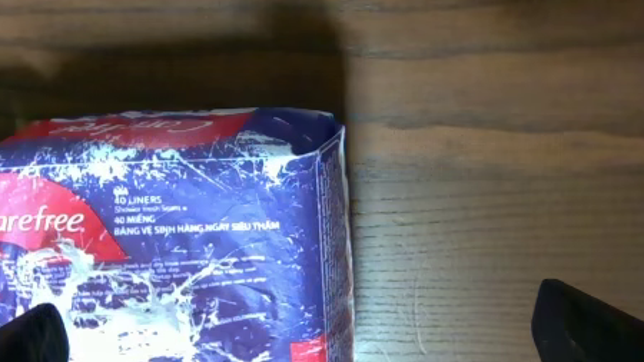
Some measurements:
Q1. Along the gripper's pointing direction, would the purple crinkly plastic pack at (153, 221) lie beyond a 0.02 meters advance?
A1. yep

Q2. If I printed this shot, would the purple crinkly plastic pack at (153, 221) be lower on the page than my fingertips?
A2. Nope.

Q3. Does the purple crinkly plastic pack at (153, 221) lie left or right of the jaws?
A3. To bring the tool in line with the purple crinkly plastic pack at (153, 221), nudge it left.

